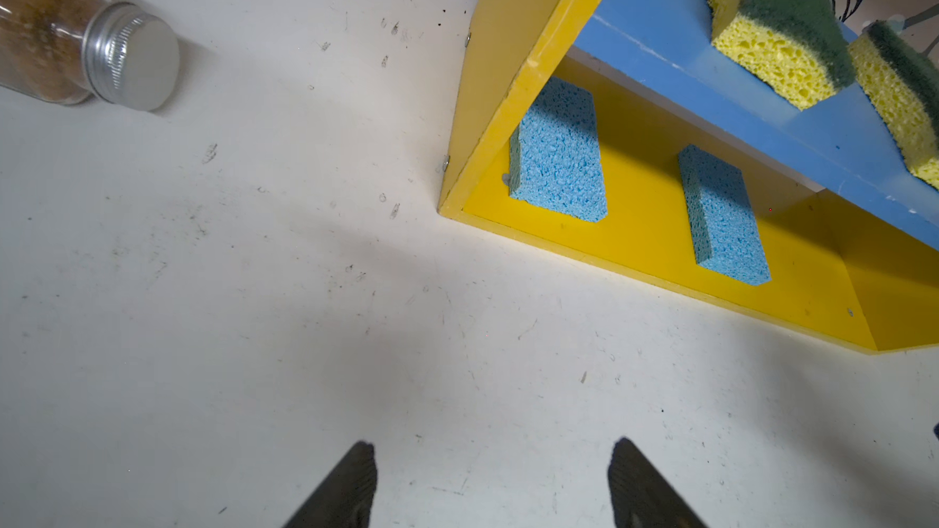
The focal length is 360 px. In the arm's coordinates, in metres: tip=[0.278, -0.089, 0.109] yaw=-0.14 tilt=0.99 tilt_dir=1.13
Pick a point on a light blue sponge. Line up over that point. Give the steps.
Light blue sponge: pixel (723, 223)
Where the gripper would land: (400, 451)
Offset right in the picture ~ 0.266 m
Offset up in the picture ~ 0.169 m
Picture right, in the arm's axes = (cos(yaw), sin(yaw)) = (cos(-0.14), sin(-0.14)) = (0.990, -0.140)
Picture up, in the arm's axes = (-sin(yaw), cos(yaw)) = (0.140, 0.990)
Move = offset right * picture right + offset up * picture up = 0.266 * (0.990, -0.140) + 0.169 * (0.140, 0.990) = (0.287, 0.130) m
Goal = tip + move = (0.278, -0.089) + (0.287, 0.130) = (0.565, 0.041) m
Length of the move = sqrt(0.287**2 + 0.130**2) = 0.315 m
Lined up before the move (within 0.02 m)? 0.315 >= 0.02, so no
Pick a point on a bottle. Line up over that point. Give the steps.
Bottle: pixel (72, 44)
Where the gripper would land: (400, 451)
Offset right in the picture ~ -0.159 m
Offset up in the picture ~ 0.142 m
Picture right, in the arm's axes = (cos(yaw), sin(yaw)) = (cos(-0.14), sin(-0.14)) = (0.990, -0.140)
Picture up, in the arm's axes = (-sin(yaw), cos(yaw)) = (0.140, 0.990)
Move = offset right * picture right + offset up * picture up = -0.159 * (0.990, -0.140) + 0.142 * (0.140, 0.990) = (-0.138, 0.163) m
Goal = tip + move = (0.278, -0.089) + (-0.138, 0.163) = (0.140, 0.074) m
Length of the move = sqrt((-0.138)**2 + 0.163**2) = 0.214 m
Lined up before the move (within 0.02 m)? 0.214 >= 0.02, so no
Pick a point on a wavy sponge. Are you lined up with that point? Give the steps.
Wavy sponge: pixel (776, 31)
Where the gripper would land: (400, 451)
Offset right in the picture ~ 0.101 m
Offset up in the picture ~ 0.143 m
Picture right, in the arm's axes = (cos(yaw), sin(yaw)) = (cos(-0.14), sin(-0.14)) = (0.990, -0.140)
Picture up, in the arm's axes = (-sin(yaw), cos(yaw)) = (0.140, 0.990)
Move = offset right * picture right + offset up * picture up = 0.101 * (0.990, -0.140) + 0.143 * (0.140, 0.990) = (0.120, 0.127) m
Goal = tip + move = (0.278, -0.089) + (0.120, 0.127) = (0.398, 0.038) m
Length of the move = sqrt(0.120**2 + 0.127**2) = 0.175 m
Lined up (within 0.02 m)? 0.175 >= 0.02, so no
